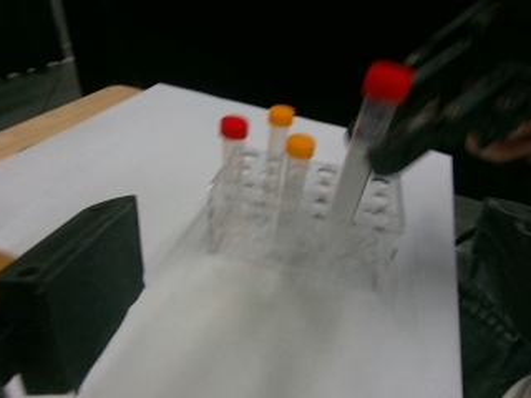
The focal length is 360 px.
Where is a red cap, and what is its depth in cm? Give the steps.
Location: (390, 75)
Opposite edges: (365, 74), (410, 87)
Size in pixels = √((410 - 365)² + (87 - 74)²) = 47 px
Actual size ≈ 2.2 cm
Distance from the camera = focal length × actual size / size in pixels = 360 × 2.2 / 47 = 16.9 cm
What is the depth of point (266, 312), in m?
0.282
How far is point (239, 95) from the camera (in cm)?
124.5
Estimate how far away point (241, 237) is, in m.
0.310
